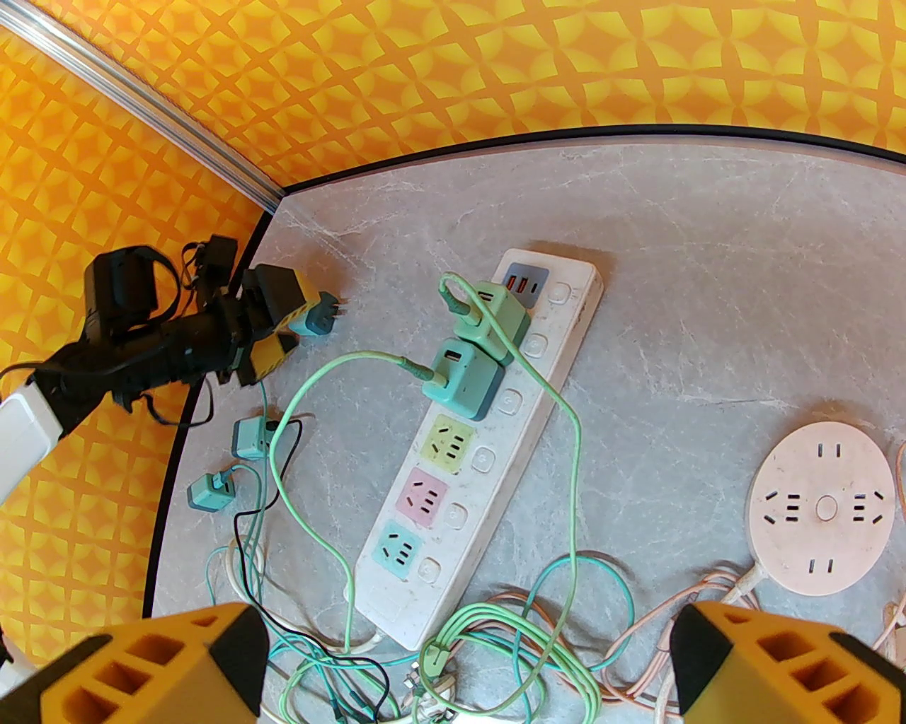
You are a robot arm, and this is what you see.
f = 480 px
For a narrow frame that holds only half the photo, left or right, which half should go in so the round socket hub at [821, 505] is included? right
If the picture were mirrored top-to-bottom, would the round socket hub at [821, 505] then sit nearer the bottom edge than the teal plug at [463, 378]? no
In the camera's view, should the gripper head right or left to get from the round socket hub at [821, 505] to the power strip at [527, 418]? left
